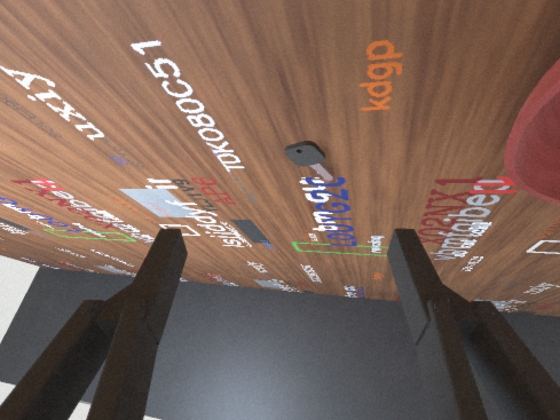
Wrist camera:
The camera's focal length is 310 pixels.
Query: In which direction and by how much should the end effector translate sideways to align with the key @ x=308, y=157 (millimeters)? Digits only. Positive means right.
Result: 13
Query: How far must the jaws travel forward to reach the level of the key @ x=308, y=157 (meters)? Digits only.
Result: 0.063
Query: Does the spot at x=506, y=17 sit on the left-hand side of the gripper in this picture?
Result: No
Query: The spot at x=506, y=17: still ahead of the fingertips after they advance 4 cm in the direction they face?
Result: No
